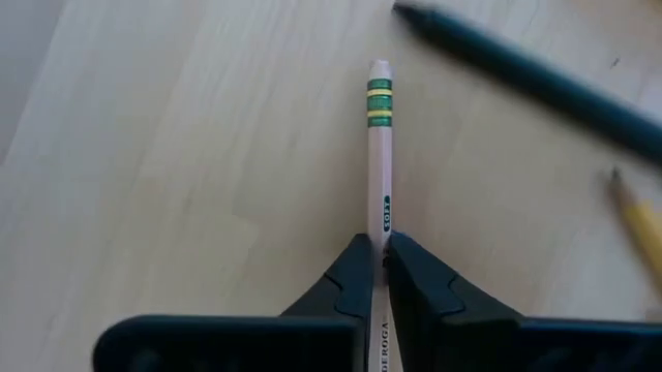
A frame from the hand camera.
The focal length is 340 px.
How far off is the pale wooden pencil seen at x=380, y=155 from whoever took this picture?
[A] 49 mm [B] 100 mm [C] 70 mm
B

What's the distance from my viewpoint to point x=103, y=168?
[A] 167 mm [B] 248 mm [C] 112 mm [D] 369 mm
C

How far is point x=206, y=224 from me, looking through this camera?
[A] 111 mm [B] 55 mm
A

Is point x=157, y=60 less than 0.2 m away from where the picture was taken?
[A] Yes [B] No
A

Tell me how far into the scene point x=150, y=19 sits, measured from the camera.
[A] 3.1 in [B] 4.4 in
B

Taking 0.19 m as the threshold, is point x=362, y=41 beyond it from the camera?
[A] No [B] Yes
A

